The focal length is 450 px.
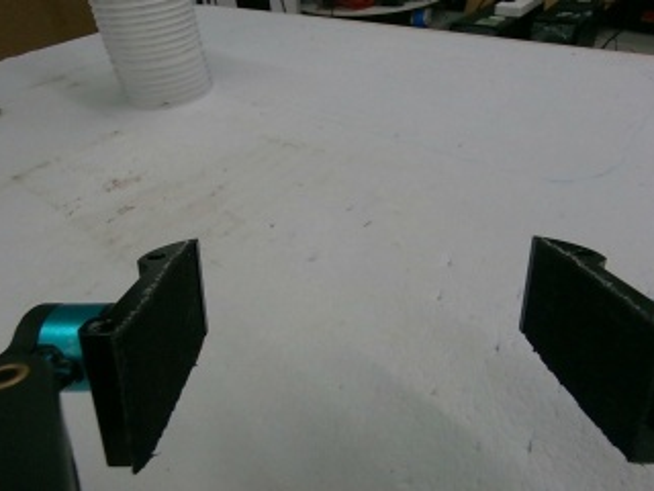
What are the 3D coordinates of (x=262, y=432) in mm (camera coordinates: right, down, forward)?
(-19, 55, 131)

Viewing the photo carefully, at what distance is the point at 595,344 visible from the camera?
0.248 feet

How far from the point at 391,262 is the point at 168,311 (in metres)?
0.115

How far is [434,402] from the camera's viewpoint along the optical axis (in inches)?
5.26

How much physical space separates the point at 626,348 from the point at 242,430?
0.337 ft

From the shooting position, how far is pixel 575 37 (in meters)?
1.343

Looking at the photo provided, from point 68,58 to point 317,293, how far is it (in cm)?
46.1

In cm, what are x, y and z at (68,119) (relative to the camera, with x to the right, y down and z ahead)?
(-19.9, -9.7, 33.4)

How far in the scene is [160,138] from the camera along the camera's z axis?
0.293 meters

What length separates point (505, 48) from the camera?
0.370 metres

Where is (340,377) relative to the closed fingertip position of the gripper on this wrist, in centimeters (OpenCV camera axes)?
(-0.2, 3.6, 3.0)

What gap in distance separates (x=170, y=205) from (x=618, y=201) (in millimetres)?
214

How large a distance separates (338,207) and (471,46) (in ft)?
0.831

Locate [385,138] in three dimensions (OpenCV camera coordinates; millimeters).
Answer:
(34, -64, 266)

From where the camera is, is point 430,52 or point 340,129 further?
point 430,52

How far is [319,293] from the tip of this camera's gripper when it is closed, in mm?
61

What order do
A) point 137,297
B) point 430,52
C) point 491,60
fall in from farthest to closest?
point 430,52 → point 491,60 → point 137,297

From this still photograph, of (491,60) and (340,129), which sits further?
(491,60)

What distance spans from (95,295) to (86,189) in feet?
0.310

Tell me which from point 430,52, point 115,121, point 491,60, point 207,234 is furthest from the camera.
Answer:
point 430,52

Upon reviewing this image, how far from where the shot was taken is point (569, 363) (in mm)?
84

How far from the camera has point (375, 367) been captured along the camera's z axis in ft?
0.475

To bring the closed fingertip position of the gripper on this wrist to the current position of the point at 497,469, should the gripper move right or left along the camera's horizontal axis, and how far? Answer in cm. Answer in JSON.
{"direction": "right", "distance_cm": 3.9}

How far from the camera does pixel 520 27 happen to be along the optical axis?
1363 mm

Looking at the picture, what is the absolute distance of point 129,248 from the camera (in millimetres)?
204

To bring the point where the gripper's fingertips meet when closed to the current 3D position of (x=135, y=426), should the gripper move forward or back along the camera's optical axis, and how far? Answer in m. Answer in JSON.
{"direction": "back", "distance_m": 0.045}
